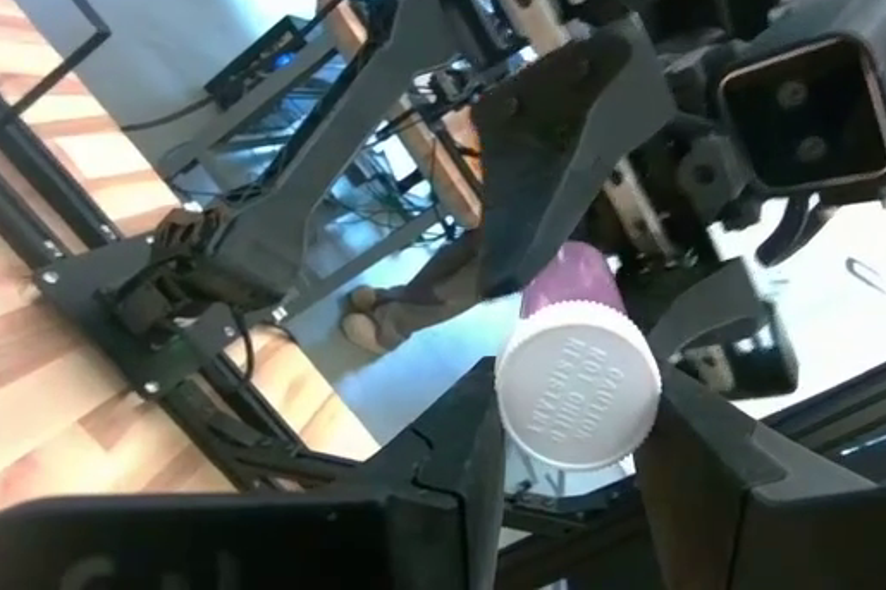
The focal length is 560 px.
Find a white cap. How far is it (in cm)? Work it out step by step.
Location: (577, 368)
Endpoints: (578, 301), (578, 470)
Size in pixels = 470 − 301 = 169 px
Actual size ≈ 2.7 cm
Depth = focal length × actual size / size in pixels = 560 × 2.7 / 169 = 8.9 cm
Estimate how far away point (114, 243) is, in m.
0.467
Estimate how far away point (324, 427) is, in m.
0.612
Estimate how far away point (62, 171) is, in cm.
46.8
